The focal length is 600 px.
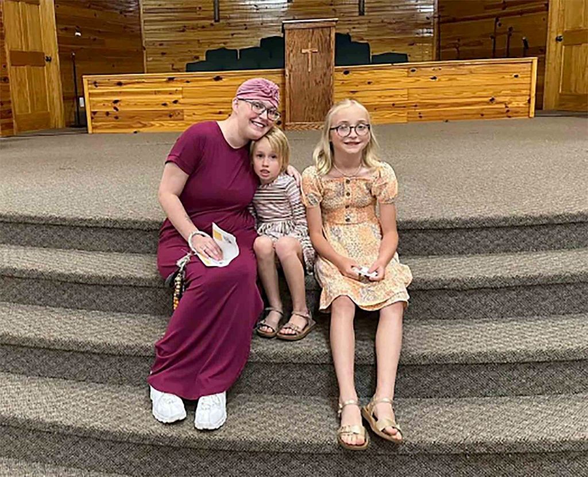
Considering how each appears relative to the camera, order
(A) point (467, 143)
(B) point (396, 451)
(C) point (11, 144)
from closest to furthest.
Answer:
(B) point (396, 451), (A) point (467, 143), (C) point (11, 144)

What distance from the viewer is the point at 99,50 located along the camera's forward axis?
26.0 feet

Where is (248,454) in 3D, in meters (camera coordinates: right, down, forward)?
(-0.12, 0.58, 1.61)

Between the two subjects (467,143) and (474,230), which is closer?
(474,230)

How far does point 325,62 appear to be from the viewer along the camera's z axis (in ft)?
18.0

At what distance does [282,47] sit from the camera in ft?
24.9

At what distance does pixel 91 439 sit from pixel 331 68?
446 cm

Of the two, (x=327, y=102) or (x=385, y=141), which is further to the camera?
(x=327, y=102)

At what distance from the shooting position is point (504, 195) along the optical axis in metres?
2.45

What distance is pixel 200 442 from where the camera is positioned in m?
1.59

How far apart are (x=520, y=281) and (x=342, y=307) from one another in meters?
0.62

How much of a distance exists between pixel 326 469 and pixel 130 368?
66cm

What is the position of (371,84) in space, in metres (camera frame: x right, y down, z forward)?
(0.75, -1.50, 5.80)

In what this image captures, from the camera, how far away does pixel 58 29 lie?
7.04 meters

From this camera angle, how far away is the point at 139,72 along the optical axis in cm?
898

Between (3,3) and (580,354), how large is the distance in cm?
643

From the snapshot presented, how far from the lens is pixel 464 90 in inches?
231

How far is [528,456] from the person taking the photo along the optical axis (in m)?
1.58

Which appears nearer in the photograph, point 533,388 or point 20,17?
point 533,388

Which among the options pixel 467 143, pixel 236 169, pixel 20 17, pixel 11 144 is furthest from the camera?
pixel 20 17

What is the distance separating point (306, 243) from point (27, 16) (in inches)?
237

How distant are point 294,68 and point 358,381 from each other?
422 centimetres

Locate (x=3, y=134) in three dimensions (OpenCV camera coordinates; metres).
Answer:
(-3.03, -1.09, 6.24)
